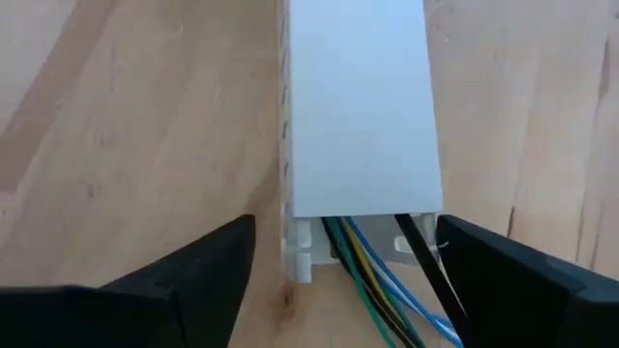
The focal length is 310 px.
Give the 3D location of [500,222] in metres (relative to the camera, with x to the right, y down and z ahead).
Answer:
(0.098, 0.024, 0.162)

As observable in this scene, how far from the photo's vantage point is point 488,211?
0.162 m

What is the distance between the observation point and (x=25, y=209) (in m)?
0.122

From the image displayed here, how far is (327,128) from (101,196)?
0.319ft

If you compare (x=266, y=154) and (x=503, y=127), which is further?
(x=503, y=127)

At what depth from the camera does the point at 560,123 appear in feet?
0.592

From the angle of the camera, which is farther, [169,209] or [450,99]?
[450,99]

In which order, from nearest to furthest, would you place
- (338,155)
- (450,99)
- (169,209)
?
(338,155)
(169,209)
(450,99)

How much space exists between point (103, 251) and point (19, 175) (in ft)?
0.147

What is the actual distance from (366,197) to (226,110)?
78mm

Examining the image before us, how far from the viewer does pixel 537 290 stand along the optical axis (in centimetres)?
6.2

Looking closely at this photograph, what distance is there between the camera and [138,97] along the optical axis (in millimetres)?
138

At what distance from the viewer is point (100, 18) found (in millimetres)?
140

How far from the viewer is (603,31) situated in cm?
19.9

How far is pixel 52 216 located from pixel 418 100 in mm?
151

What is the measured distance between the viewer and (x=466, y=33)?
0.586ft

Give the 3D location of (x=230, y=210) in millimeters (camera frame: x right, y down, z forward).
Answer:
(-36, 14, 137)
